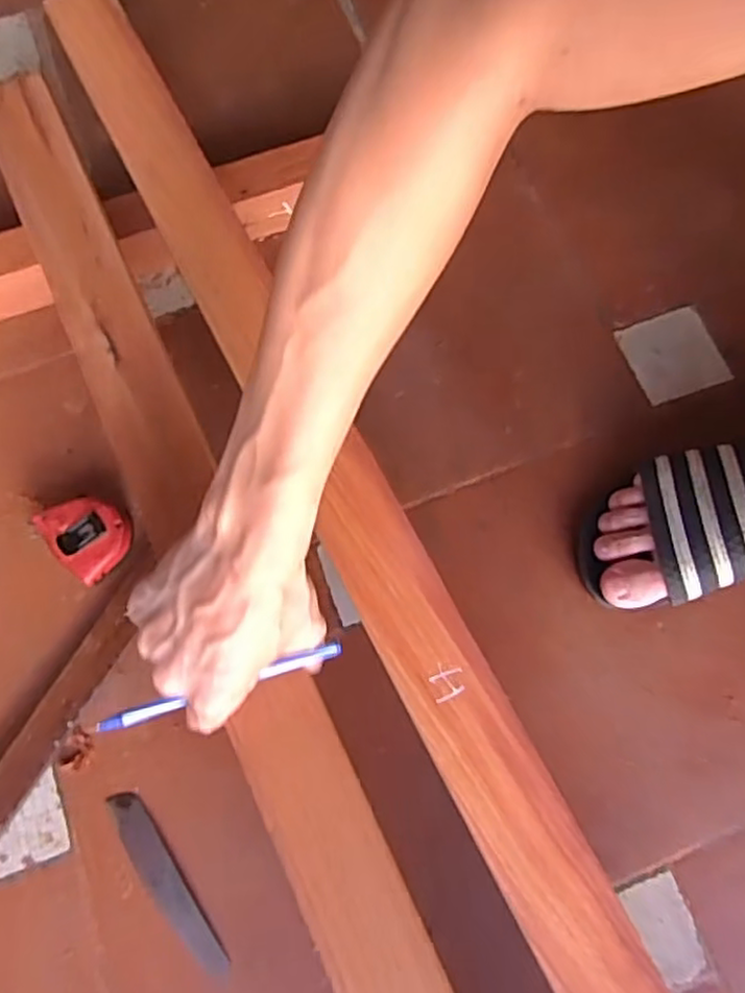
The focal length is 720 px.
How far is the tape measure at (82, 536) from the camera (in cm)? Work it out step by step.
Opposite edges: (42, 510), (108, 575)
Physical span: about 7.0 cm
Apparent span = sqrt((108 - 42)^2 + (575 - 510)^2) = 93 px
Depth = focal length * physical span / apparent span = 720 * 7.0 / 93 = 54.2 cm
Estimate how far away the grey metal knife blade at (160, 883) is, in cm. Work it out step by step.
Opposite edges: (117, 793), (215, 975)
Physical span: about 14.3 cm
Apparent span = sqrt((215 - 117)^2 + (975 - 793)^2) = 207 px
Depth = focal length * physical span / apparent span = 720 * 14.3 / 207 = 49.7 cm
